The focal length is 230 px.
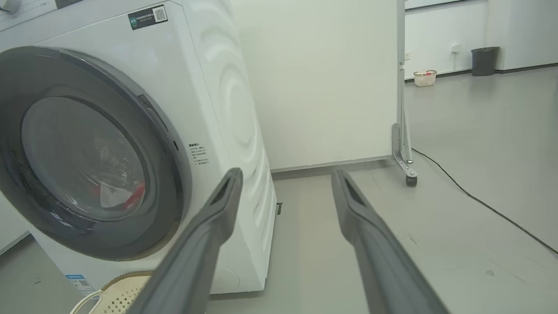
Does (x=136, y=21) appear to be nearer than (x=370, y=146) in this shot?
Yes

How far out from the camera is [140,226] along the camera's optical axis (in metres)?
0.492

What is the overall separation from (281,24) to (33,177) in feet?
2.966

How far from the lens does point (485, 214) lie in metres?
0.724

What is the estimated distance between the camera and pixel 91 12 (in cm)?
36.8

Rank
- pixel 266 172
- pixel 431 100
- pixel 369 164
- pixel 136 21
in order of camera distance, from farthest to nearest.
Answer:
pixel 431 100, pixel 369 164, pixel 266 172, pixel 136 21

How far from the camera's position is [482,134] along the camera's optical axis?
1266 millimetres

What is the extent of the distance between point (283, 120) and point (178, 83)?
65.2cm

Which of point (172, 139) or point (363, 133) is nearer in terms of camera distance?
point (172, 139)

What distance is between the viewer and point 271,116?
103.5 centimetres

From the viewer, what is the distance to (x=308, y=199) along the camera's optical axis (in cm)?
101.2

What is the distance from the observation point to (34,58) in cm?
36.8

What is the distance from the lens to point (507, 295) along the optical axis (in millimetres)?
481

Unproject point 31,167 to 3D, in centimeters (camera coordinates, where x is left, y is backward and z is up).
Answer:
(58.0, -50.1, -2.3)

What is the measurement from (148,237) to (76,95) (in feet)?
1.021

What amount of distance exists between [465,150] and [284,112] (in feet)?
3.116

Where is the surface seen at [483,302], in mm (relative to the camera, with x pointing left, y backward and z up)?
(-472, -480, -335)

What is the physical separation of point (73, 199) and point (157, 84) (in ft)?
1.338

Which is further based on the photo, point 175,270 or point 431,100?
point 431,100

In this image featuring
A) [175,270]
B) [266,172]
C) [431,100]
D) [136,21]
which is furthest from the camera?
[431,100]

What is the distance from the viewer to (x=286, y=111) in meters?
1.020

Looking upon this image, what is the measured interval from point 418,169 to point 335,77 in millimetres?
583

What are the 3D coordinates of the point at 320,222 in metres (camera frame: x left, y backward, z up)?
(-0.157, -0.853, -0.252)
